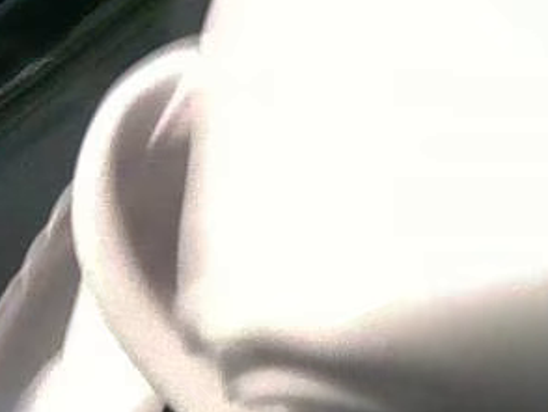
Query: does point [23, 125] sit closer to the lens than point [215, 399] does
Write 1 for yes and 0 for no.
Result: 0
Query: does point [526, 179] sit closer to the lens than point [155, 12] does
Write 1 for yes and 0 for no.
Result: 1
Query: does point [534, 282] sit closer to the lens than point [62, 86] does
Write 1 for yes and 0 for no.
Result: 1
